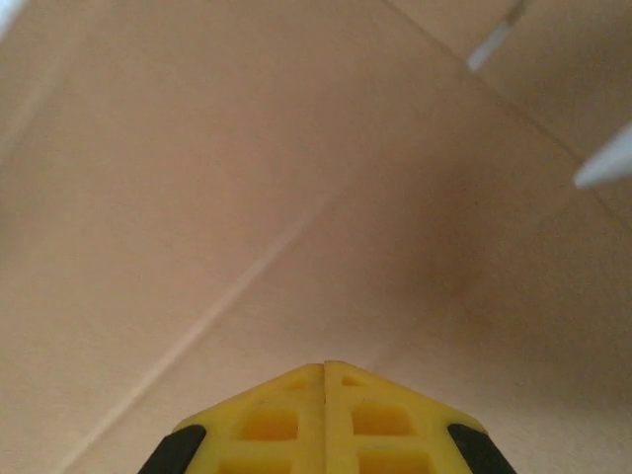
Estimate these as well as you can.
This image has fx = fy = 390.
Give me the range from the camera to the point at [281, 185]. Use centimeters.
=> 15.0 cm
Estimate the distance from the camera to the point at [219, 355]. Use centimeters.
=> 15.6 cm
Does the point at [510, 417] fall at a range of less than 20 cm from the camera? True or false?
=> true
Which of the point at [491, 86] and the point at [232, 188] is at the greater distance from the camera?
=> the point at [232, 188]
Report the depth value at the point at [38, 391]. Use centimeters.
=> 19.7 cm
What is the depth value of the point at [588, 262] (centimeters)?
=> 11.0 cm
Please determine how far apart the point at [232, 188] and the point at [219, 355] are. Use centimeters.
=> 6.8 cm
